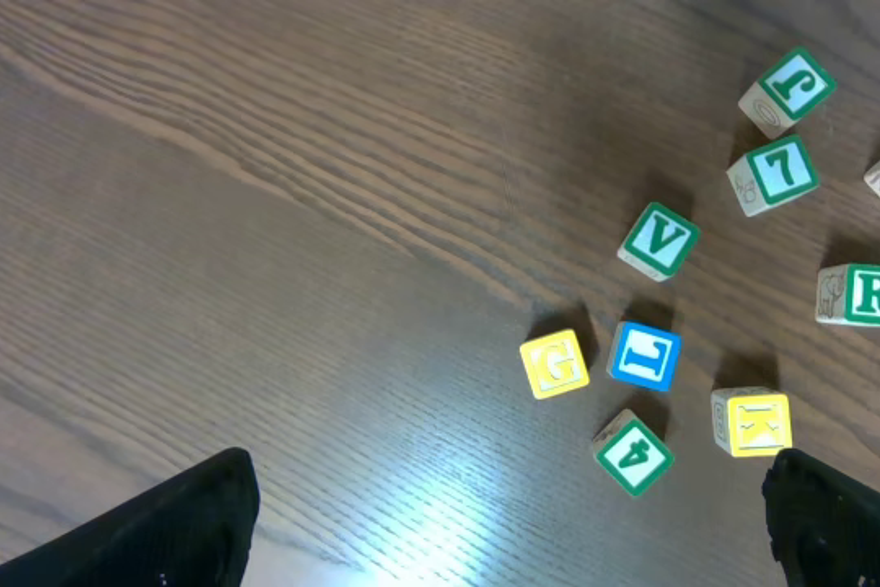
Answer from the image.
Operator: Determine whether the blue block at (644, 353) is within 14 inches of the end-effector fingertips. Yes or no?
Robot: Yes
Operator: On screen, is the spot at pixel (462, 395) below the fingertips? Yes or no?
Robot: No
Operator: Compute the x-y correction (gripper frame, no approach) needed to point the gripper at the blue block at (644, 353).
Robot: Right by 2.8 inches, down by 2.9 inches
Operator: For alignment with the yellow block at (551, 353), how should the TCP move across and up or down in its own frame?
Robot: Right by 1.0 inches, down by 3.0 inches
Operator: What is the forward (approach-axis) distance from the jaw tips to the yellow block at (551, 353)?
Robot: 6.4 inches
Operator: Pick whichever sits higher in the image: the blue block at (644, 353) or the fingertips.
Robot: The blue block at (644, 353)
